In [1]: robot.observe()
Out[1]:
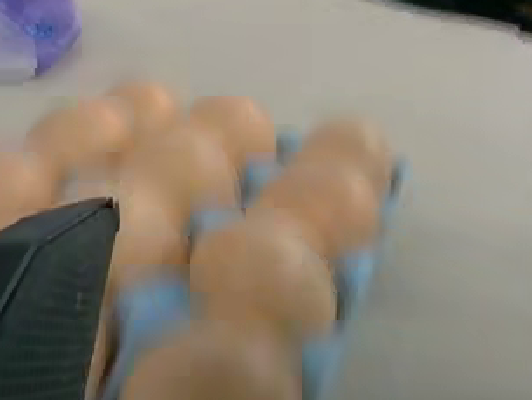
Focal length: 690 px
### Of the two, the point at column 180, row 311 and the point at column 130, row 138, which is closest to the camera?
point at column 180, row 311

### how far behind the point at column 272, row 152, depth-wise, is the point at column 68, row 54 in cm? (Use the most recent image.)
18.7

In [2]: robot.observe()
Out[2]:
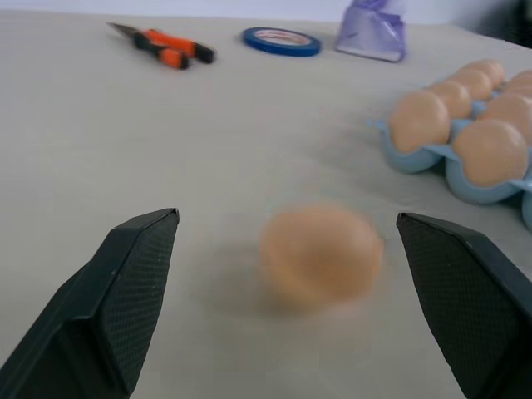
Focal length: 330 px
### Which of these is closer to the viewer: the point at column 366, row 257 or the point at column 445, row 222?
point at column 445, row 222

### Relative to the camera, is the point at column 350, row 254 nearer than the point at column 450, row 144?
yes

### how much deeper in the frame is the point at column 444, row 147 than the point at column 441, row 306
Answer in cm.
12.0

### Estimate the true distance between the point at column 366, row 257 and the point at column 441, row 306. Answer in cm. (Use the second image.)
4.6

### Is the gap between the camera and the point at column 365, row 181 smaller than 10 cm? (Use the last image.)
no

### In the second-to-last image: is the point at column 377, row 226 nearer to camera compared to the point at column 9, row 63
yes

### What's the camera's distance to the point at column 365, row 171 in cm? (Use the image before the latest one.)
26.8

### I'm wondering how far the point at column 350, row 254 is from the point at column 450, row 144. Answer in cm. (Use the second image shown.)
12.6

